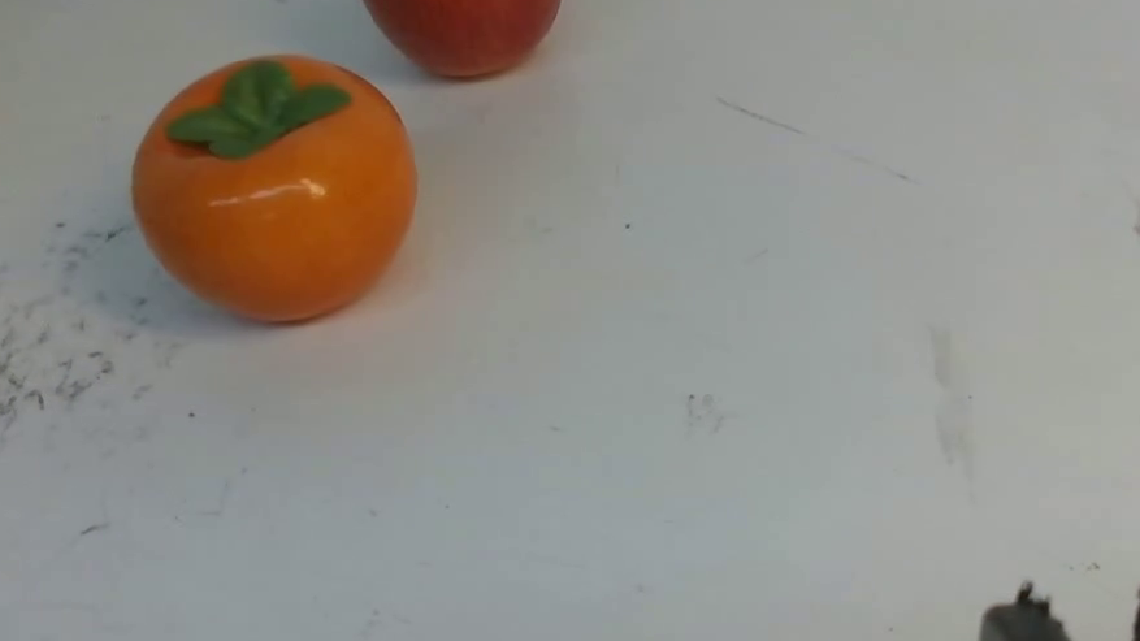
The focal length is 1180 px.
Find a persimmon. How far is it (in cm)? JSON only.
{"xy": [273, 187], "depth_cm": 32.9}
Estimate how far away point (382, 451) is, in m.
0.322
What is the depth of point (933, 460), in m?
0.298
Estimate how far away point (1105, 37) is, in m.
0.442
